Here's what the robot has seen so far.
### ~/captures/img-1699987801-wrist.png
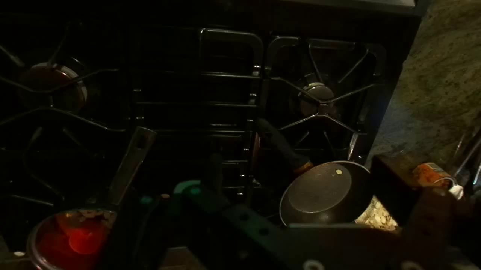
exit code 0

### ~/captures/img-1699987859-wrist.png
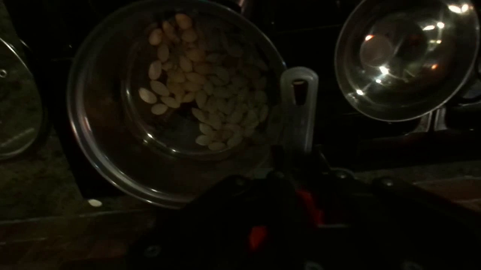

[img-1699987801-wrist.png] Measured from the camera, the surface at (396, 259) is 7 cm away.
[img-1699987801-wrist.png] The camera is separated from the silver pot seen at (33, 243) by 43 cm.
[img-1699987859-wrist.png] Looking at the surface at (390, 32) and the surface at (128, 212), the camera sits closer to the surface at (390, 32).
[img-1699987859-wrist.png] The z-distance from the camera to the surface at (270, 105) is 30 cm.
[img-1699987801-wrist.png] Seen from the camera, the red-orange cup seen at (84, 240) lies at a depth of 50 cm.
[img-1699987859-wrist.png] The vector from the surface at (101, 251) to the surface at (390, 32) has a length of 44 cm.
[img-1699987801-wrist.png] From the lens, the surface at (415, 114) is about 61 cm away.
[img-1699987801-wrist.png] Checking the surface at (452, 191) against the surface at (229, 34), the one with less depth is the surface at (229, 34).
